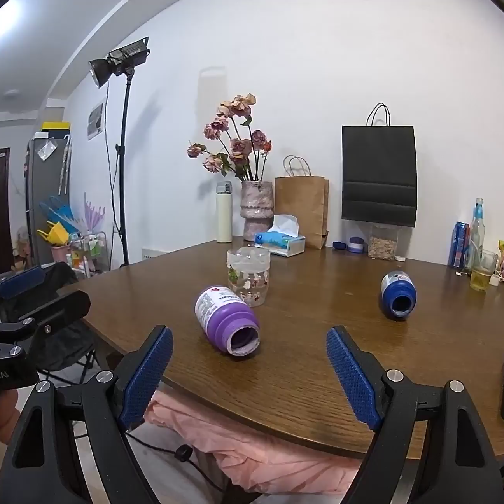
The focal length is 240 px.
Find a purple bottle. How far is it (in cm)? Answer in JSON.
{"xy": [227, 319], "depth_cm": 25.6}
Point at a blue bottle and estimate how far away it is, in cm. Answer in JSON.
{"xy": [398, 295], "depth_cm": 32.0}
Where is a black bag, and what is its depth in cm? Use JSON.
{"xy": [379, 175], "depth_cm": 63.1}
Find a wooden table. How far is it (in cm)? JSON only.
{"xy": [312, 372], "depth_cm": 24.0}
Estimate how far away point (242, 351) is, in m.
0.261
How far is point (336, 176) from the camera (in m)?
0.820
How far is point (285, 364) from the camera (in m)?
0.254
